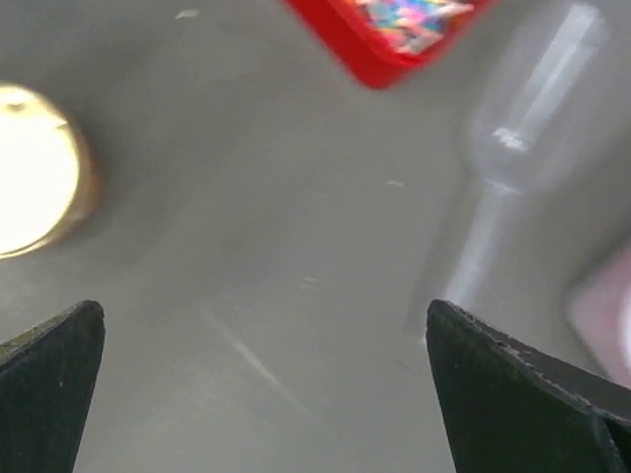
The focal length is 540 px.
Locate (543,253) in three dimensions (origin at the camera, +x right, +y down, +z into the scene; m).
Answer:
(0.157, 0.011, 0.382)

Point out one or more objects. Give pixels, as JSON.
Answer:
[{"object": "clear plastic scoop", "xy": [533, 124]}]

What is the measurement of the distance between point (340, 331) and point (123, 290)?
0.454ft

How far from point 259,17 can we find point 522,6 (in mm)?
183

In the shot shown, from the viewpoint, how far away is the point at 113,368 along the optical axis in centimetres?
31.6

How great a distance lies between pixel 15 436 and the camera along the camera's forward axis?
9.4 centimetres

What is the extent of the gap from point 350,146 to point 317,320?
0.372 ft

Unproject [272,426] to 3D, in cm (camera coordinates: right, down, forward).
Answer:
(-2.8, 12.0, 33.8)

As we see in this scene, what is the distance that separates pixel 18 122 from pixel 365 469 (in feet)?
0.948

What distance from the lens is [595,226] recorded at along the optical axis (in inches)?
15.43

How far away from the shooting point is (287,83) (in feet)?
1.120

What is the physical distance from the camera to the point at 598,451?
0.073 metres

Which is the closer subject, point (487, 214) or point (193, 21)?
point (193, 21)

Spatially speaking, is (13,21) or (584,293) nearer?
(13,21)

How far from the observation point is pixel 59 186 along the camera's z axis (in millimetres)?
245

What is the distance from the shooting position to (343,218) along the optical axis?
35.0 cm

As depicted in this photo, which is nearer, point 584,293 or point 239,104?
point 239,104

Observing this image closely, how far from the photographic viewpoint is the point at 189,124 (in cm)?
32.7
